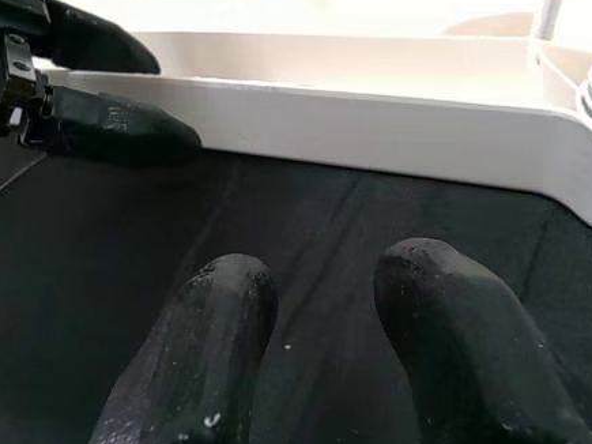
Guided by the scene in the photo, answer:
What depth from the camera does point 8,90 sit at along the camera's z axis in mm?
174

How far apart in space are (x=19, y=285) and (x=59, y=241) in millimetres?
24

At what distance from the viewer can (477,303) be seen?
0.072 metres

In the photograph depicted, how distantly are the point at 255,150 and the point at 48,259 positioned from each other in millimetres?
96

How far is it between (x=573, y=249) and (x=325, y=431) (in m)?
0.096

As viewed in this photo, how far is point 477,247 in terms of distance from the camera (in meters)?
0.178

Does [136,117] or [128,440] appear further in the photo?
[136,117]

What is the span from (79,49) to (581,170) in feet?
0.695

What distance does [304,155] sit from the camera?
0.227 meters

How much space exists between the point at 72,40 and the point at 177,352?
8.70 inches

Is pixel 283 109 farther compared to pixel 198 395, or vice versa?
pixel 283 109

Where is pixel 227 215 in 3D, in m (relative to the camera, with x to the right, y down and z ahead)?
(-0.026, -0.002, 0.213)

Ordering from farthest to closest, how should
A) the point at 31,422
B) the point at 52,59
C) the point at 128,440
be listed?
1. the point at 52,59
2. the point at 31,422
3. the point at 128,440

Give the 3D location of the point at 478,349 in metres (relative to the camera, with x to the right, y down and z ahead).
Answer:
(0.021, 0.015, 0.066)

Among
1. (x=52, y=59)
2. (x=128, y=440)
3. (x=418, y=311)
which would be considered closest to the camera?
(x=128, y=440)

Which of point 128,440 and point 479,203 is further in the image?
point 479,203

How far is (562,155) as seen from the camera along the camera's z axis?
0.174 m

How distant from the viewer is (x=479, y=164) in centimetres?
19.3

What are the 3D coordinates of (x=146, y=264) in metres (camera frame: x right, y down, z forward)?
(-0.055, 0.016, 0.202)

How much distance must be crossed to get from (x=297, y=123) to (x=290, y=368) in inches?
4.00

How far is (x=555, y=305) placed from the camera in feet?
0.513

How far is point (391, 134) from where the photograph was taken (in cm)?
20.1

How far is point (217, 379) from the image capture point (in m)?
0.063
